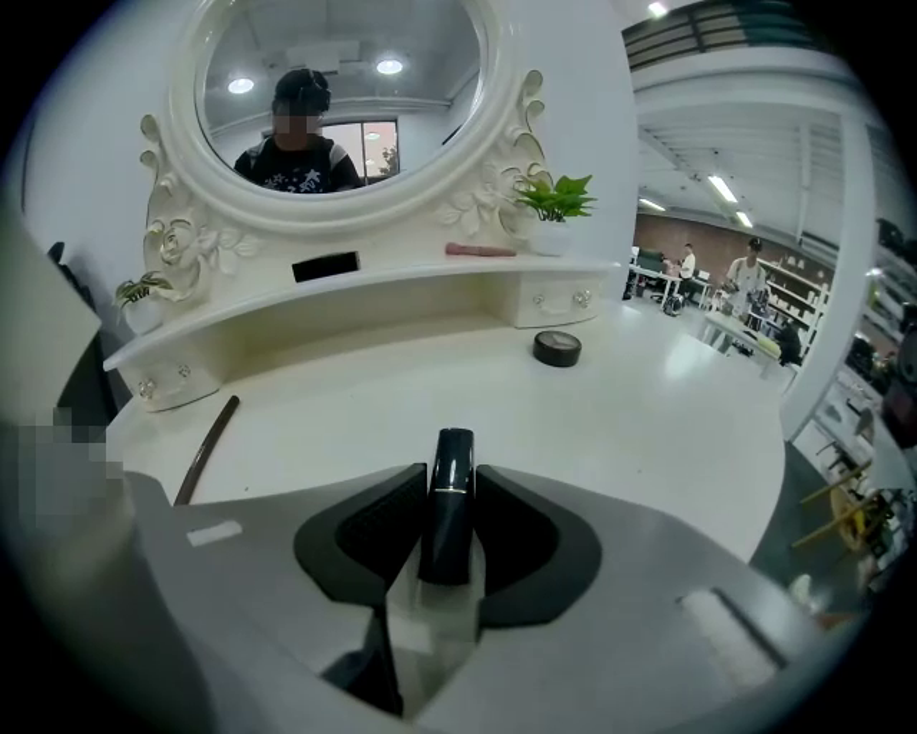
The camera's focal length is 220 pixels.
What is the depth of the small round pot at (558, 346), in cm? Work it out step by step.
True size ≈ 4.7 cm
Edge pixels: (533, 349), (581, 349)
Size in the image = 581 - 533 = 48 px
Distance from the camera = focal length * true size / size in the image = 220 * 4.7 / 48 = 21.5 cm
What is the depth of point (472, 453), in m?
0.111
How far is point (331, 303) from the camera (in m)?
0.275
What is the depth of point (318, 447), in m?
0.129
